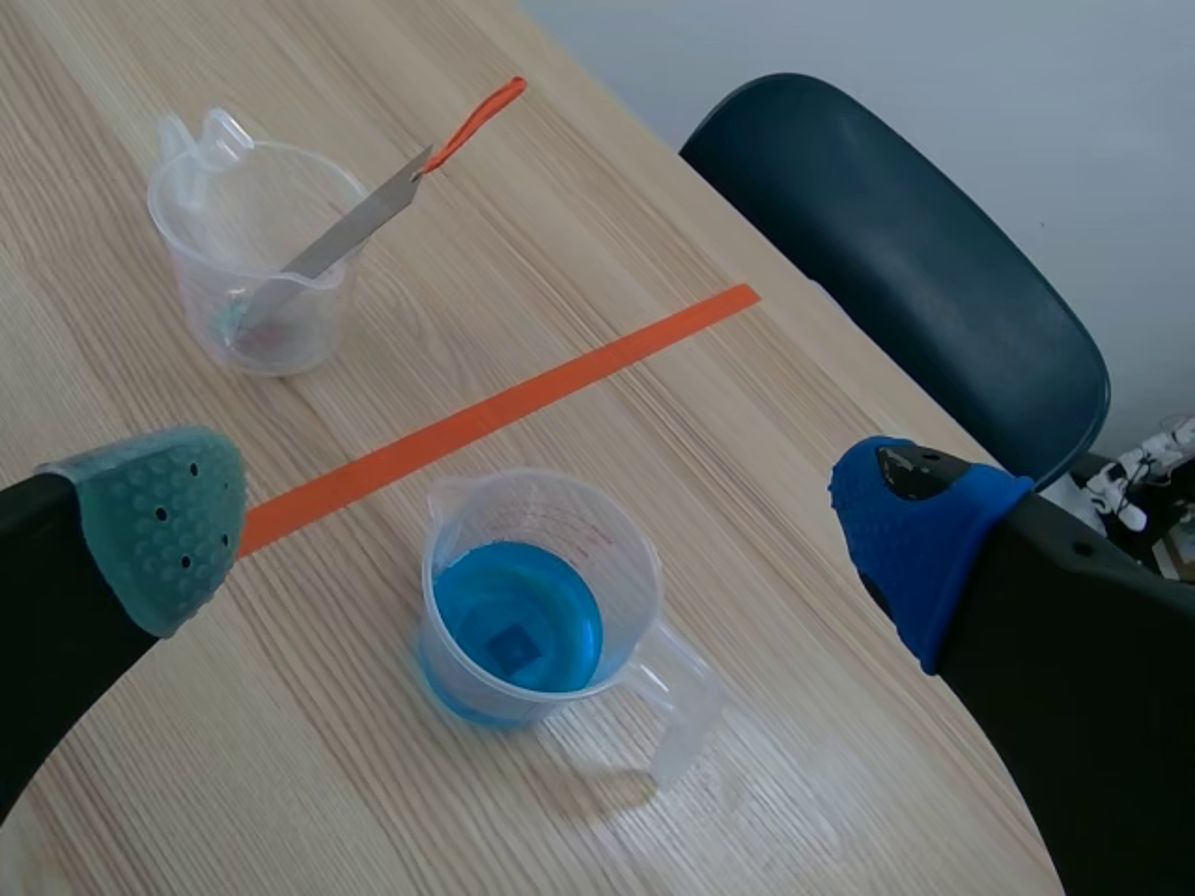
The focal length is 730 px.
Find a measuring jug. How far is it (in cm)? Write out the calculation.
Pixel: (238, 204)
Endpoints: (228, 364), (266, 142)
Apparent size = √((266 − 228)² + (364 − 142)²) = 225 px
Actual size ≈ 11.1 cm
Distance from the camera = focal length × actual size ÷ apparent size = 730 × 11.1 ÷ 225 = 36.0 cm
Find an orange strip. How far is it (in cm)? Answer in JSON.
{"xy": [295, 508], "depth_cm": 34.9}
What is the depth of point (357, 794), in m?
0.293
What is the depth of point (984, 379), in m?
0.591
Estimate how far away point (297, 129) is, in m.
0.494
